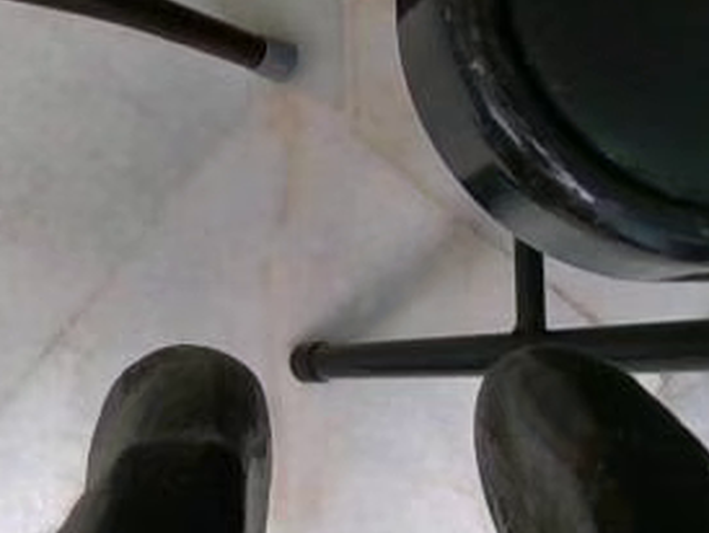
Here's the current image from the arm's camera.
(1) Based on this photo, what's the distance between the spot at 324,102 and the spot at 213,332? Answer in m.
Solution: 0.154 metres
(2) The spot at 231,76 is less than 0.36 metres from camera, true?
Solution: Nope
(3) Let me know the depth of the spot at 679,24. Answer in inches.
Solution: 10.0 inches
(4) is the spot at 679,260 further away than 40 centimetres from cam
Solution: Nope
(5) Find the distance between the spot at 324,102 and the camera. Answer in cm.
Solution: 63.3 centimetres
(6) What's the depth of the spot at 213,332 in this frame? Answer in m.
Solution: 0.631 metres
